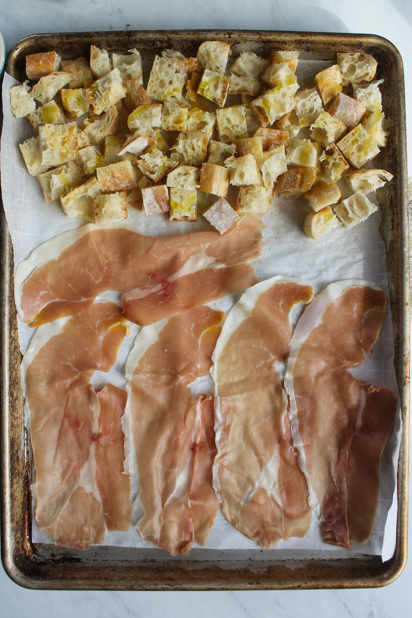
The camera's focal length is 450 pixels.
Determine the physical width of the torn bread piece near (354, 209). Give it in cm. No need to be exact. 2
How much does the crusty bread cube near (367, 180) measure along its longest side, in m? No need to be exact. 0.04
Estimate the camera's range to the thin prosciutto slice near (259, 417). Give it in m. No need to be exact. 0.38
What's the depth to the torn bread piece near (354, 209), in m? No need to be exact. 0.36
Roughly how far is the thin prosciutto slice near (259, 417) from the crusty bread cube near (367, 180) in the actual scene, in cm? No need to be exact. 21
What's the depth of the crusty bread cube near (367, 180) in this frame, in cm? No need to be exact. 36
